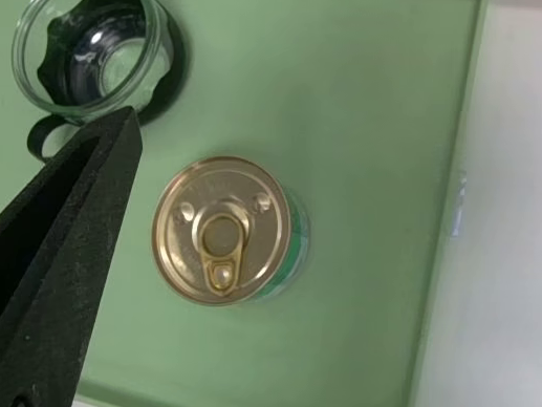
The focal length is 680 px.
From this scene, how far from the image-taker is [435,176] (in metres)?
0.312

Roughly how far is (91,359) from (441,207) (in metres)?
0.188

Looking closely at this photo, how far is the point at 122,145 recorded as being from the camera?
114mm

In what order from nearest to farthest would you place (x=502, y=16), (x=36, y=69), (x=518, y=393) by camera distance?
(x=518, y=393) < (x=502, y=16) < (x=36, y=69)

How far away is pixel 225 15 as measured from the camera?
14.35 inches

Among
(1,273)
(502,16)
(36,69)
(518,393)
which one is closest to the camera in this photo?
(1,273)

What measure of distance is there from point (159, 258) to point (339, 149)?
0.323 feet

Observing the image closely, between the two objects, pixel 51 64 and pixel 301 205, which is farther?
pixel 51 64

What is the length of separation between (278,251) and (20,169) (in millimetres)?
173

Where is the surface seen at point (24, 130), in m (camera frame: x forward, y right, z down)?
(0.392, -0.136, -0.041)

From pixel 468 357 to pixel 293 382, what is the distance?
0.080 metres

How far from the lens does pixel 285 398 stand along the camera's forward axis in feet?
1.042

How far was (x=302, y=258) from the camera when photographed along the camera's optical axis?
32.4 centimetres

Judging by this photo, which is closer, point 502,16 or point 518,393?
point 518,393

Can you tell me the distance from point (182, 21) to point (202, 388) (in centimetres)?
19.1

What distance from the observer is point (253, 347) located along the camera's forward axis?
1.072ft

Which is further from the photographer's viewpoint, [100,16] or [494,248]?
[100,16]

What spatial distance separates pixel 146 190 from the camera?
1.183 feet

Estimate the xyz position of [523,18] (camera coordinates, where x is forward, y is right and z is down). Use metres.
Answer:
(0.314, 0.122, -0.089)

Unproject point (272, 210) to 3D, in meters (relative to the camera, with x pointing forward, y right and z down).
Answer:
(0.298, 0.001, 0.003)

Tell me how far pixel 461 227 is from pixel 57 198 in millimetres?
238

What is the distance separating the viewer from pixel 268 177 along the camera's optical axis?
0.300m

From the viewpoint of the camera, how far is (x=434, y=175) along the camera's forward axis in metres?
0.313
